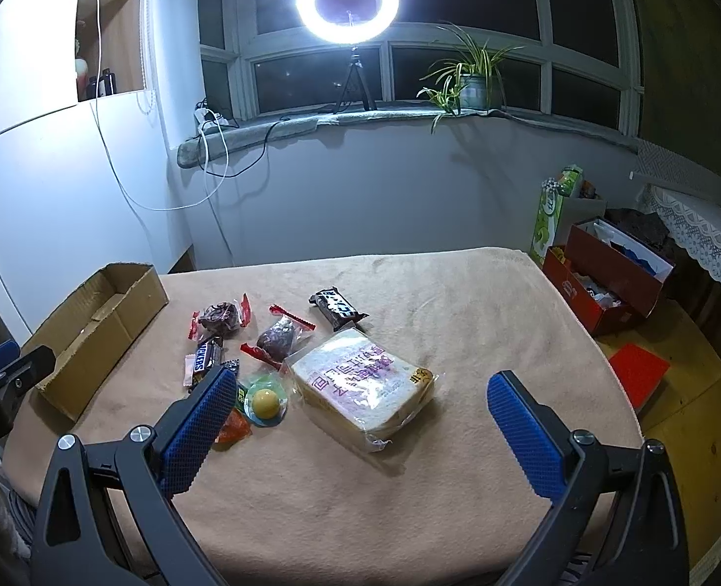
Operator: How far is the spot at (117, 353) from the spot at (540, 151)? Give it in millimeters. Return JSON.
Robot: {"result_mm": 1052}
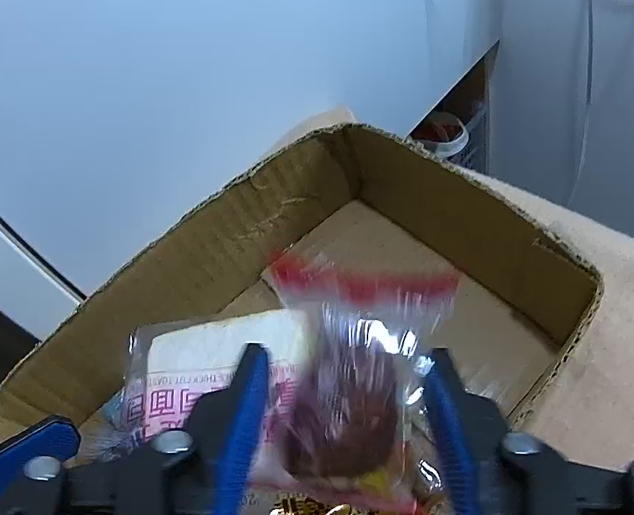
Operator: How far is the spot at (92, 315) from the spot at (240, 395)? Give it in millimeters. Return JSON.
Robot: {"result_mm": 148}
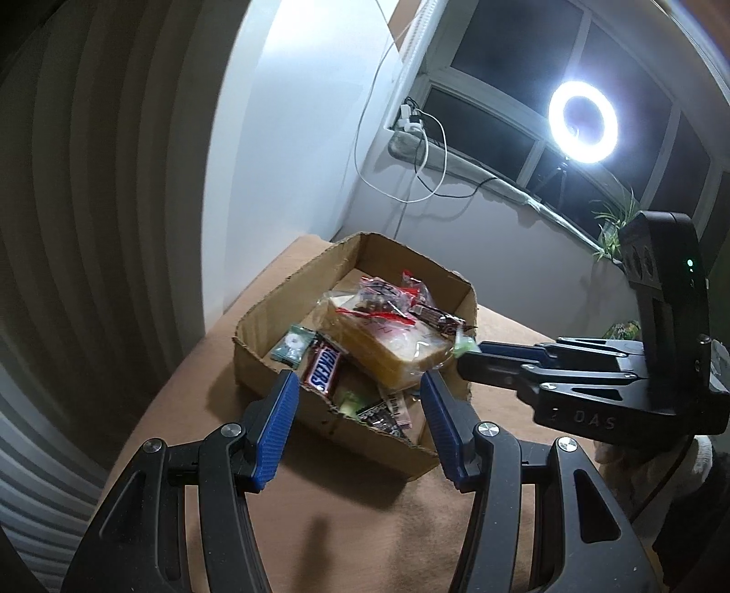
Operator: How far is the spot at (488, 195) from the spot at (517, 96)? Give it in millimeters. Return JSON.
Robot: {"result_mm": 940}
